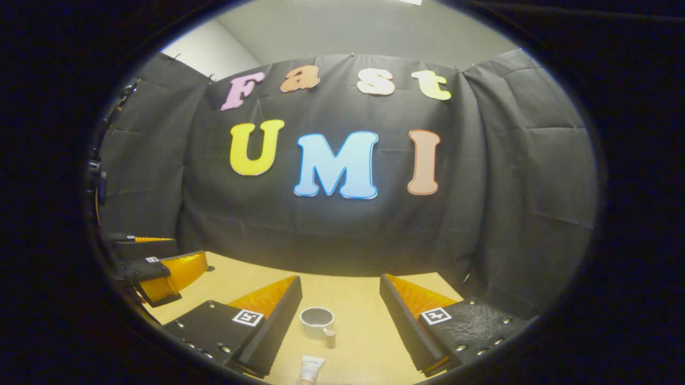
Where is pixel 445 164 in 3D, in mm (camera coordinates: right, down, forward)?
(489, -174, 708)

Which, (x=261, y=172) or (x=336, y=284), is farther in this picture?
(x=261, y=172)

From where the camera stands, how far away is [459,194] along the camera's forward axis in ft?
2.235

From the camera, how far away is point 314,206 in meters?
0.727

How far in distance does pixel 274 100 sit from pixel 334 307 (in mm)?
1057

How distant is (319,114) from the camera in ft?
2.400

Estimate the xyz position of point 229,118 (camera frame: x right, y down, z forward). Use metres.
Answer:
(-0.624, -0.487, 0.702)

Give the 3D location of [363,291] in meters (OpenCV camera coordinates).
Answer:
(0.075, 0.396, 0.542)

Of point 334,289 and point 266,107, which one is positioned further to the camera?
point 266,107

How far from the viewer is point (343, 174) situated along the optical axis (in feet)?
2.375

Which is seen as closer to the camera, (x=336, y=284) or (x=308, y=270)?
(x=336, y=284)

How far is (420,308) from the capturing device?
7.7cm

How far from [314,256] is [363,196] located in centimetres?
37.5

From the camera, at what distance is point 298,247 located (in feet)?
2.408

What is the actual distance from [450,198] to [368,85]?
788 mm

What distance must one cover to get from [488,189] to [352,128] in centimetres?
73.2

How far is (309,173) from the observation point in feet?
2.383

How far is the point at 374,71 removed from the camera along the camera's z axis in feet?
2.479

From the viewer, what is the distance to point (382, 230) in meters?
0.719

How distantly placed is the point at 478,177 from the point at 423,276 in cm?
58.7

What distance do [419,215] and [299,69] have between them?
3.607 ft
